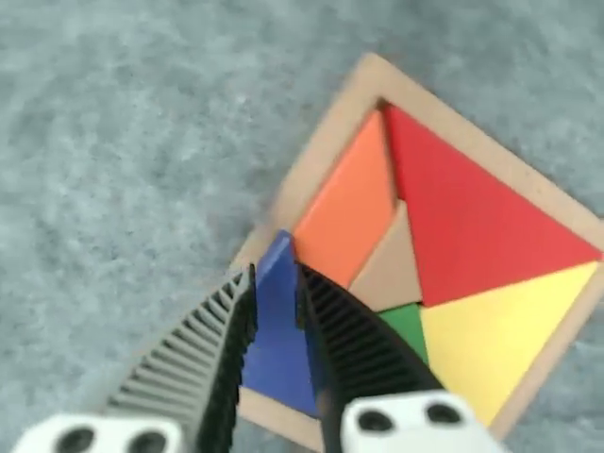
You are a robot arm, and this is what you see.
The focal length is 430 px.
**The spot at column 462, row 50 to the red triangle located at column 472, row 222, how far? (Unit: mm) Tell me briefly.**
Best guess: 60 millimetres.

**In this picture, how far from the camera is the red triangle located at column 472, row 222? (Unit: mm) Answer in a sentence.**
I'd estimate 147 millimetres.

**In this picture, how far from the camera is the yellow triangle located at column 495, row 330? (Unit: mm) Tell me briefly.**
155 millimetres from the camera.

